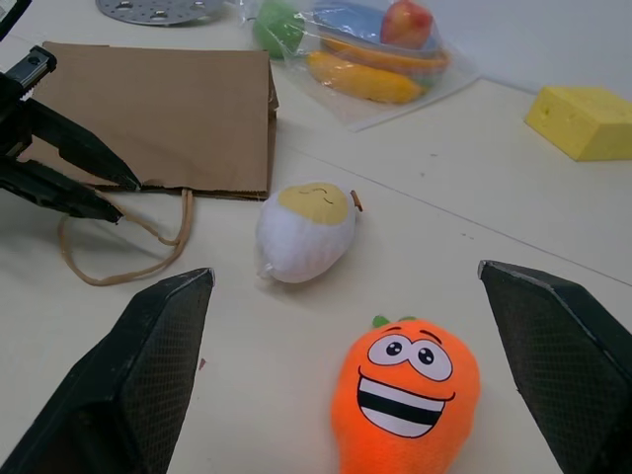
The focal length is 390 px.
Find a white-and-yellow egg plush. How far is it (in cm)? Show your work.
Pixel: (306, 226)
Edge pixels: (257, 233), (354, 233)
Apparent size = 354 − 257 = 97 px
Actual size ≈ 6.4 cm
Depth = focal length × actual size / apparent size = 390 × 6.4 / 97 = 25.7 cm
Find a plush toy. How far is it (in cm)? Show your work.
Pixel: (409, 384)
Edge pixels: (335, 395), (478, 395)
Apparent size = 478 − 335 = 143 px
Actual size ≈ 6.5 cm
Depth = focal length × actual size / apparent size = 390 × 6.5 / 143 = 17.7 cm
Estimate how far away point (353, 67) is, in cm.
49.0
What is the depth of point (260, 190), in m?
0.318
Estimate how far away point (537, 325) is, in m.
0.077
